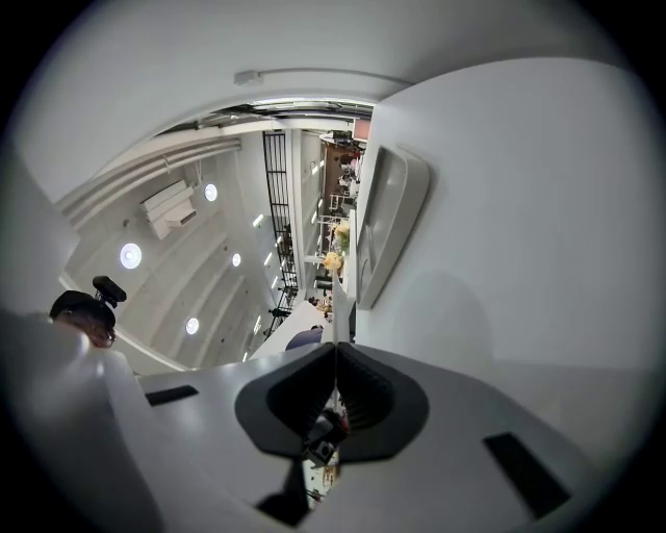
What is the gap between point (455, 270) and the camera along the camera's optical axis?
0.352 ft

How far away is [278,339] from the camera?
4.48 m

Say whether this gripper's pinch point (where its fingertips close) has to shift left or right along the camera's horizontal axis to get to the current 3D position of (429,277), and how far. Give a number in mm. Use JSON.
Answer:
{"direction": "right", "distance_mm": 98}

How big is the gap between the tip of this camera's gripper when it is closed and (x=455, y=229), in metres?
0.13

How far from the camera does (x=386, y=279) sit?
0.26 meters

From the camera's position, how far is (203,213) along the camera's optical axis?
373.1 cm

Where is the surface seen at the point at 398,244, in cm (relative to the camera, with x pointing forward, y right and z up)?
(20.1, 8.1, 3.1)

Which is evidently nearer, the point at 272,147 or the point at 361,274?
the point at 361,274

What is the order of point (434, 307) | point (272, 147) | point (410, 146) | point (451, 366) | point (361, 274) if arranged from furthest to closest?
1. point (272, 147)
2. point (361, 274)
3. point (410, 146)
4. point (434, 307)
5. point (451, 366)

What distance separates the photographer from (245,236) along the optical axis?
5.40 m

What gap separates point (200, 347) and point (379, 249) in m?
6.05

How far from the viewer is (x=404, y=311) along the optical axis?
0.615 ft

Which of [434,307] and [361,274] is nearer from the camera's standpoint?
[434,307]

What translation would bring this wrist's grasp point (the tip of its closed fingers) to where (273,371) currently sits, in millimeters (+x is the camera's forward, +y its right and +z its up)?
(-40, -25, 1)

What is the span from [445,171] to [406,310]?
16.0cm

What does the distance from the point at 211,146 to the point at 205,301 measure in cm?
456.1

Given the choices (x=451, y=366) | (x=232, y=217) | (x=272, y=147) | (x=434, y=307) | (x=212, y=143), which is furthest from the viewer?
(x=232, y=217)

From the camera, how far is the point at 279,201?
527.9cm

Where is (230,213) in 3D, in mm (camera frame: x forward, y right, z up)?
(4785, -3801, 1889)

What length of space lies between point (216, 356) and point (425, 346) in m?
6.62

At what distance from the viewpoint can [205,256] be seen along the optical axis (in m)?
3.96

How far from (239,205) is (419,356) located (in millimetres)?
6389

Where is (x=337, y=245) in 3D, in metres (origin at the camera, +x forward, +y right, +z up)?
(1.137, 0.001, 0.160)

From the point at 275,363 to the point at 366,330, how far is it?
12.43 inches

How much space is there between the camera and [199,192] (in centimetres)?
341.8

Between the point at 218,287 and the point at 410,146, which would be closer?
the point at 410,146

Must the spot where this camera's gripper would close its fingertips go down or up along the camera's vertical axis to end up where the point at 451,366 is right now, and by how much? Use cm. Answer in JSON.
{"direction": "down", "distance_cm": 2.2}
